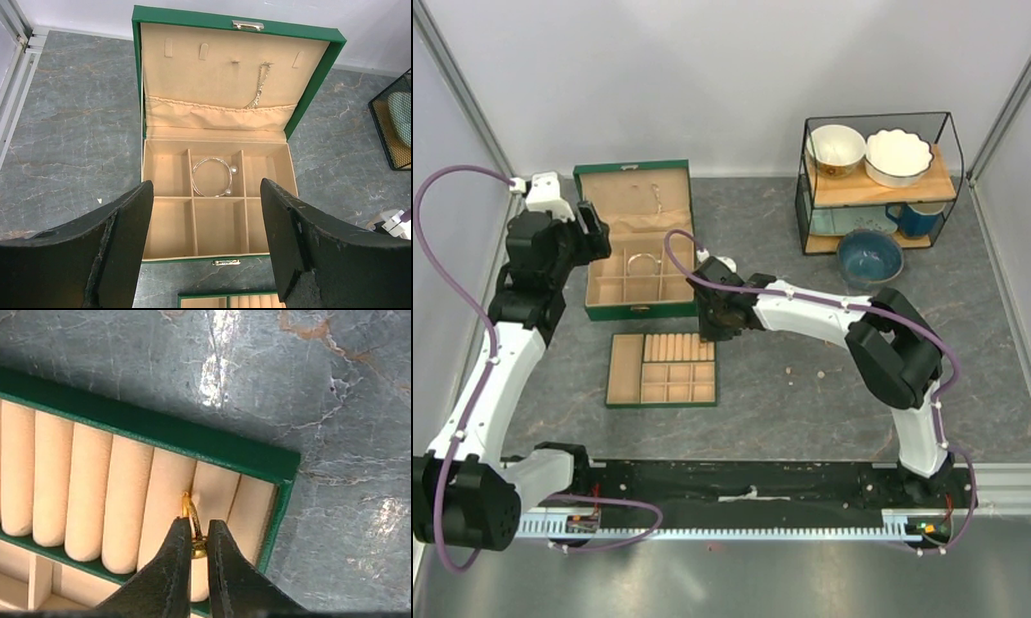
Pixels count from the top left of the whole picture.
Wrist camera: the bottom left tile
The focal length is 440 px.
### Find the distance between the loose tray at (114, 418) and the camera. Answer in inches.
6.2 inches.

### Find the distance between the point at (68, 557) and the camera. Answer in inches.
7.3 inches.

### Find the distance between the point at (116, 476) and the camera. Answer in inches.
6.5 inches.

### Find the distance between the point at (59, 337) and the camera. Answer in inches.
6.8 inches.

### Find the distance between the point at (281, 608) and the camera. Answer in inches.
3.1 inches.

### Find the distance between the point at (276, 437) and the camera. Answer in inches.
6.3 inches.

